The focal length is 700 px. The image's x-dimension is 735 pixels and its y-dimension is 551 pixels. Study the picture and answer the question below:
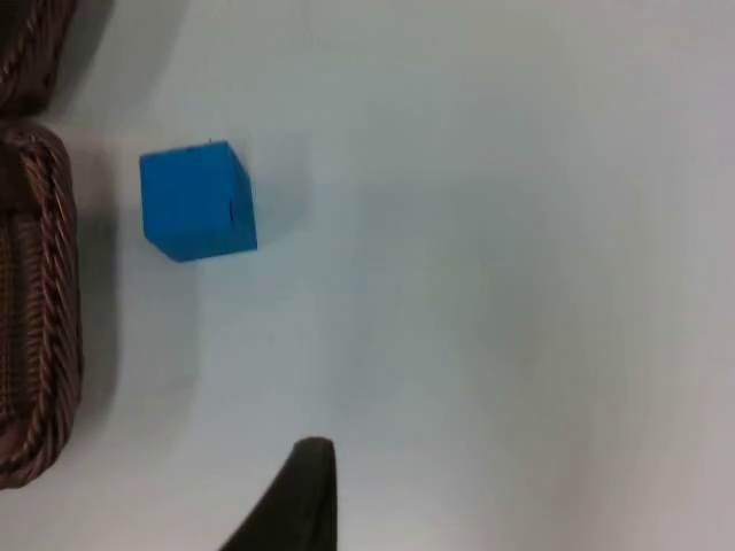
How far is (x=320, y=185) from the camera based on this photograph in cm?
42.7

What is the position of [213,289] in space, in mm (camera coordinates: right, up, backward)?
(-91, 4, -415)

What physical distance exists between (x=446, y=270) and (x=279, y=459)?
0.142 metres

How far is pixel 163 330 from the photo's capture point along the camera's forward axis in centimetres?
41.2

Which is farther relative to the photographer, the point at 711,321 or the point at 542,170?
the point at 542,170

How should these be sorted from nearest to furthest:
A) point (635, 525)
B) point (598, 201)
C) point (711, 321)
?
point (635, 525), point (711, 321), point (598, 201)

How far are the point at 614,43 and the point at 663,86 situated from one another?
0.133ft

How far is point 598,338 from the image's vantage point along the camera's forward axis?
15.09 inches

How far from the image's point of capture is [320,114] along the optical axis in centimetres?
44.1

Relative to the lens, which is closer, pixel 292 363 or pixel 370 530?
pixel 370 530

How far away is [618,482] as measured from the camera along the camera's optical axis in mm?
362

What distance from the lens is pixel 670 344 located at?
0.378 meters

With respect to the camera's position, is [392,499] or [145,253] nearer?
[392,499]

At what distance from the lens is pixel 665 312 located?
0.384 m

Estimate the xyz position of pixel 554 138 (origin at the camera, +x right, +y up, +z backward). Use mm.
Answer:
(112, 94, -419)

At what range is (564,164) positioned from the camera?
414 millimetres

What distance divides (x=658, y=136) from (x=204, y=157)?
26.1 cm

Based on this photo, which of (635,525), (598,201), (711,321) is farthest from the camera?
(598,201)

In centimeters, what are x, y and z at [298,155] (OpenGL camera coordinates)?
(-4.2, 8.7, -43.4)

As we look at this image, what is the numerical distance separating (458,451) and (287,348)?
112mm

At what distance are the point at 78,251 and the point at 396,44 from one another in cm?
23.7

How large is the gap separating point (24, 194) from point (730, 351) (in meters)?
0.408

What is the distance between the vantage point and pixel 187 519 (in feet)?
1.249
